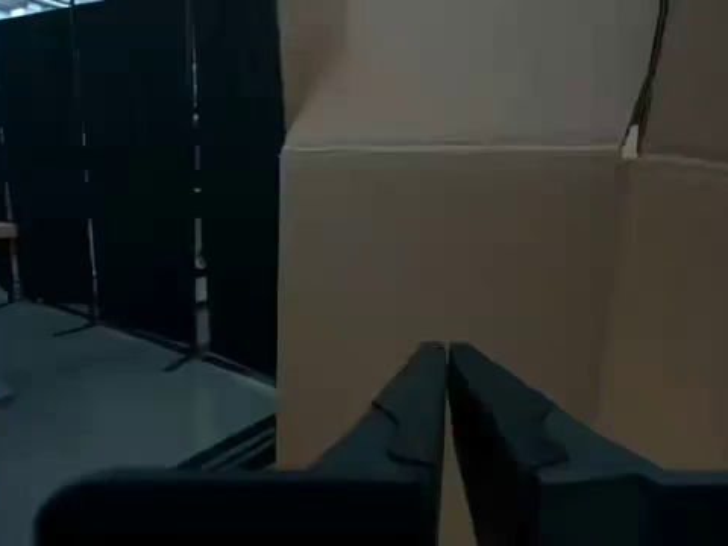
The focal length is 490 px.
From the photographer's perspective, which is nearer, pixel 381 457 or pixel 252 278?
pixel 381 457

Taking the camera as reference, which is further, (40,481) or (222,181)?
(222,181)

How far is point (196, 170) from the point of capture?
2.361m

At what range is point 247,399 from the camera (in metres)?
2.227

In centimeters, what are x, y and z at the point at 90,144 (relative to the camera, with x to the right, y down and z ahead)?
(-148.3, -69.6, 277.4)

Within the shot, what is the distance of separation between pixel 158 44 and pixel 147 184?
66.5 cm

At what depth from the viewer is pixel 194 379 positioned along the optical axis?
7.865ft

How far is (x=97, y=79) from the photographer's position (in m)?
2.634

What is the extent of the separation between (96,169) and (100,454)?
164.7 centimetres

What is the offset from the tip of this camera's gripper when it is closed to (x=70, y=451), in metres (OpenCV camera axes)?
(-1.065, 0.619, 1.710)

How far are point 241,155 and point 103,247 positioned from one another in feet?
4.085

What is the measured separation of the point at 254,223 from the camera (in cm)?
222.7

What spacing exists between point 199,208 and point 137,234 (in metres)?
0.532

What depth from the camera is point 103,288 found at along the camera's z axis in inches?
117.65

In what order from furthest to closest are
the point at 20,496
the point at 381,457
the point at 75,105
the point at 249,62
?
the point at 75,105, the point at 249,62, the point at 20,496, the point at 381,457

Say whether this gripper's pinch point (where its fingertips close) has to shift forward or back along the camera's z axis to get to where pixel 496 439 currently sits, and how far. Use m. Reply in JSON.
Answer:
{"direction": "back", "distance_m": 0.040}

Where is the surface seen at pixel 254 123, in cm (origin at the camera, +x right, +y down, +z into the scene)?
(-45.8, -62.8, 210.8)

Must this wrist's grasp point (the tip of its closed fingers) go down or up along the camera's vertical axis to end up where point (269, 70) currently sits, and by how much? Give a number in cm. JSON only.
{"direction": "up", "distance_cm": 83.3}

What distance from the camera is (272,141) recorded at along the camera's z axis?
81.63 inches

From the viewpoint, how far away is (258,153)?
83.87 inches

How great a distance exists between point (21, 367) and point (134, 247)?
0.771m

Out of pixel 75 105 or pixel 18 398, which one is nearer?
pixel 18 398

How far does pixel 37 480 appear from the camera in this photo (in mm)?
1658

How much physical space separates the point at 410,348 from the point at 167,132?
8.074 feet

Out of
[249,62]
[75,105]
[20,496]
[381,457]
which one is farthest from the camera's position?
[75,105]

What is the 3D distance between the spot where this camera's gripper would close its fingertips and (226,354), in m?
2.534

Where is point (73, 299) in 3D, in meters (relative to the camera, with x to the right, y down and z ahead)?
(-1.813, 0.168, 3.196)
